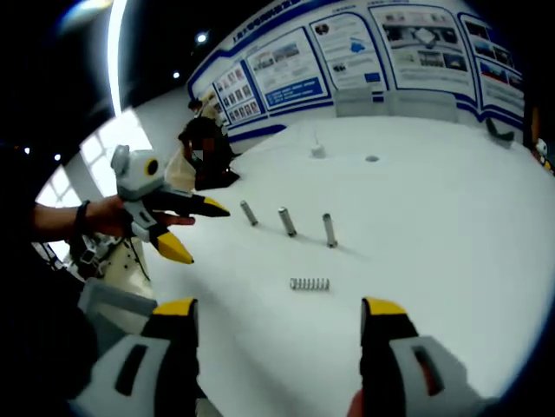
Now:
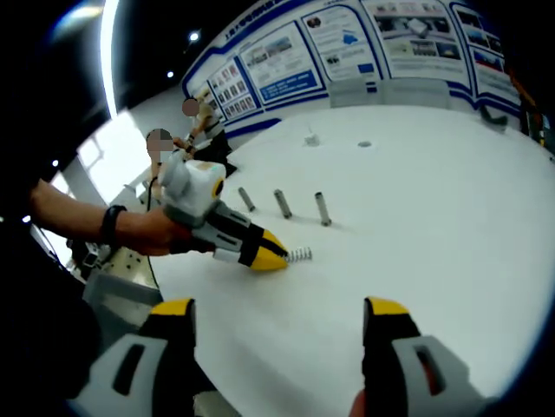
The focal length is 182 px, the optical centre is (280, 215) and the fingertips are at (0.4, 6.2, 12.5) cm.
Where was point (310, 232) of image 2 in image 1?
[314, 253]
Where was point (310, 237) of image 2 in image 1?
[314, 258]
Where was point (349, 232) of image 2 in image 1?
[355, 254]
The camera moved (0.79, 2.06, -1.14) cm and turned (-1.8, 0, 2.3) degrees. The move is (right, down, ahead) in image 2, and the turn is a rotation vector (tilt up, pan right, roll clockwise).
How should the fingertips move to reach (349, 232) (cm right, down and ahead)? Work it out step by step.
Match in image 1: (355, 254)
Lens distortion: too large to triangulate
Depth by eye ≈ 25.2 cm
Right of the camera ≈ 10.1 cm
Down from the camera ≈ 2.5 cm
Offset = (right, down, depth) − fingertips = (10.1, 2.5, 25.2) − (0.4, 6.2, 12.5) = (9.7, -3.7, 12.7) cm
Between the fingers? no
